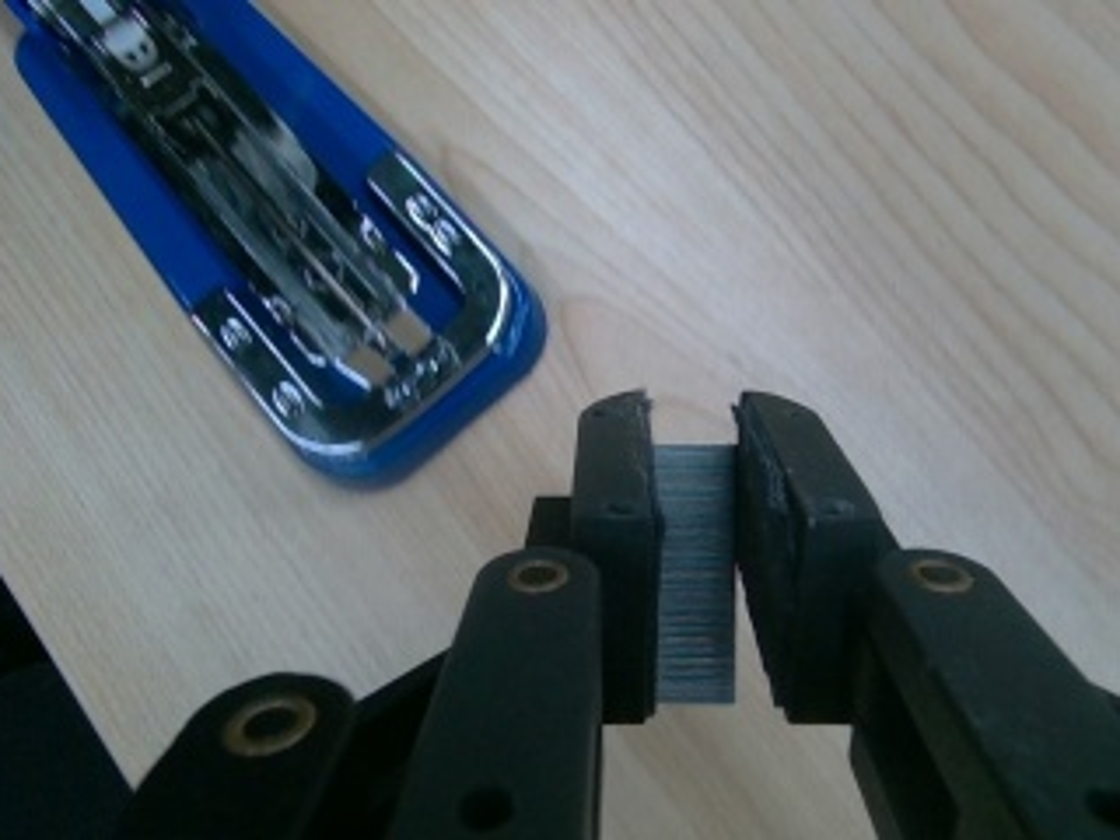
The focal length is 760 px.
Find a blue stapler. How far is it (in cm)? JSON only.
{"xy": [351, 295], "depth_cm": 15.0}
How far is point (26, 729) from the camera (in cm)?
20.7
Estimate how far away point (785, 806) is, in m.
0.14
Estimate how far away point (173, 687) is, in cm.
15.0
